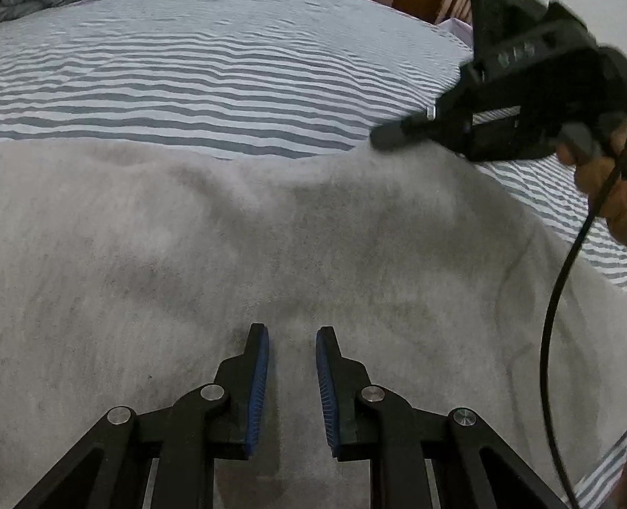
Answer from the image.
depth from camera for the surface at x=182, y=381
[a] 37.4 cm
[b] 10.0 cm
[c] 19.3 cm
b
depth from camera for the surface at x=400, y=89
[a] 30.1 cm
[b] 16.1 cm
a
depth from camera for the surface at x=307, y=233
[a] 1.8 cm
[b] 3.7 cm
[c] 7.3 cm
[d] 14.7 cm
d
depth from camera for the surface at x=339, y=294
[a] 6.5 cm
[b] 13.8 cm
b
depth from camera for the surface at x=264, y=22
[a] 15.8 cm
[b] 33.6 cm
b
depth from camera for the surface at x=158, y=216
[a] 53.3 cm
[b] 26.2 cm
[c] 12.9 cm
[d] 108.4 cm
c
